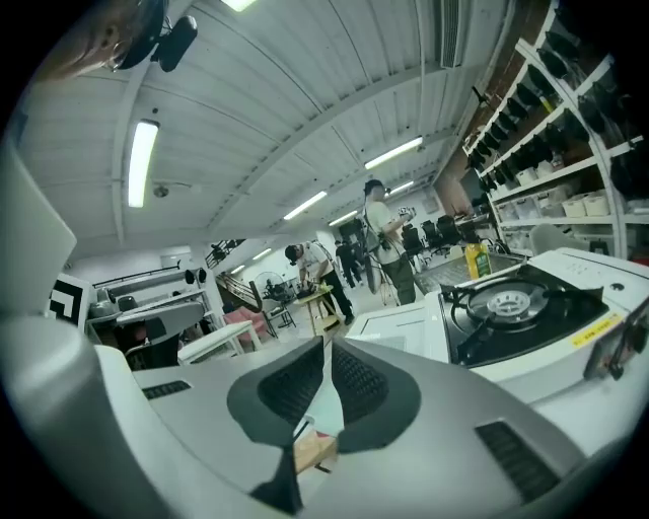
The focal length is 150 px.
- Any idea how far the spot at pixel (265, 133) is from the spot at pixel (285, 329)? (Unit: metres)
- 3.914 m.
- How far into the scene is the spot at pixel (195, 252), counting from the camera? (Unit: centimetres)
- 302.0 cm.
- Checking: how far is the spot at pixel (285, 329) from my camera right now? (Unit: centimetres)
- 351.2 cm.
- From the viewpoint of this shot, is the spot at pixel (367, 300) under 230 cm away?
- No.
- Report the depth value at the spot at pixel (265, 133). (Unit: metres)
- 1.669 m.
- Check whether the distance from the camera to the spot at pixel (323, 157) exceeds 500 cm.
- No.
